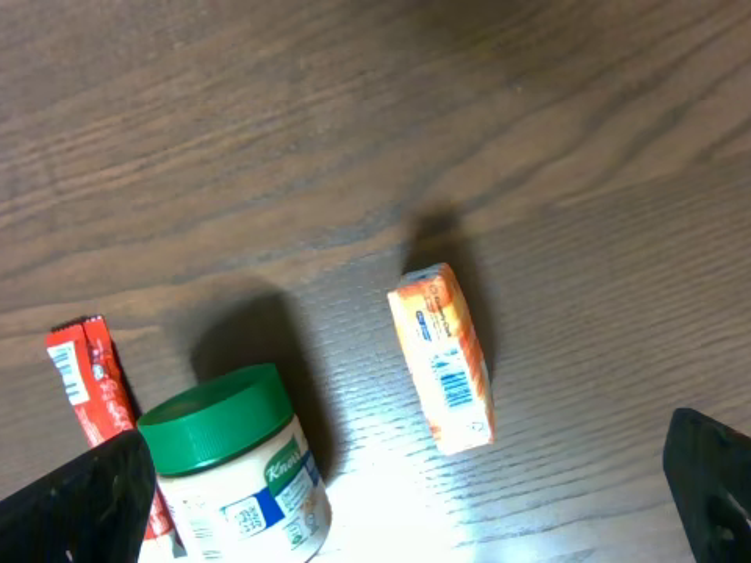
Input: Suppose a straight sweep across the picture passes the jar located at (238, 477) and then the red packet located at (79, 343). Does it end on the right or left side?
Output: left
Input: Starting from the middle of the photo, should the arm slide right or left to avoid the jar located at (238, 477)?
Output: right
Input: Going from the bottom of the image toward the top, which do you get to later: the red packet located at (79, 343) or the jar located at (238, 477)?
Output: the red packet
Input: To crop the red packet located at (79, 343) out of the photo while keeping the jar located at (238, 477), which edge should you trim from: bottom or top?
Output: top
